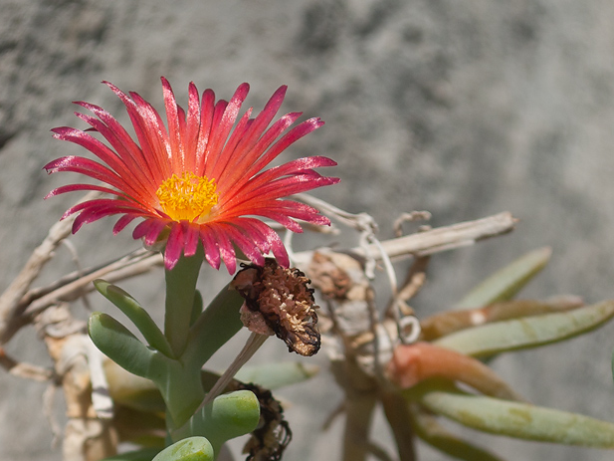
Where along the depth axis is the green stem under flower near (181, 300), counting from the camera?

193 mm

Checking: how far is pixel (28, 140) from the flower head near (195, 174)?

87 mm

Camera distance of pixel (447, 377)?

240 mm

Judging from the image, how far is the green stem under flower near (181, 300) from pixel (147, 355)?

10 mm

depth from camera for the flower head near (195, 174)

200 mm

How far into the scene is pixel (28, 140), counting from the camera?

274 mm

